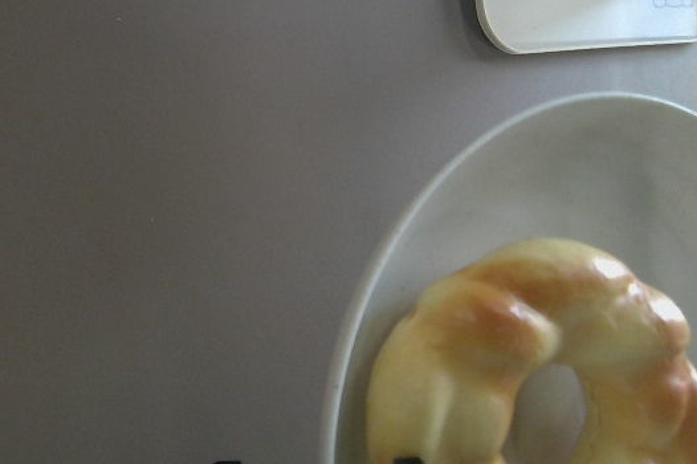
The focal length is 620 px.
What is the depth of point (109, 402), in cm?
32.8
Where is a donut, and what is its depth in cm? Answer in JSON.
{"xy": [543, 301], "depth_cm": 12.8}
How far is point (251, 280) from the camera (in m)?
0.37
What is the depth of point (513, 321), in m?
0.12
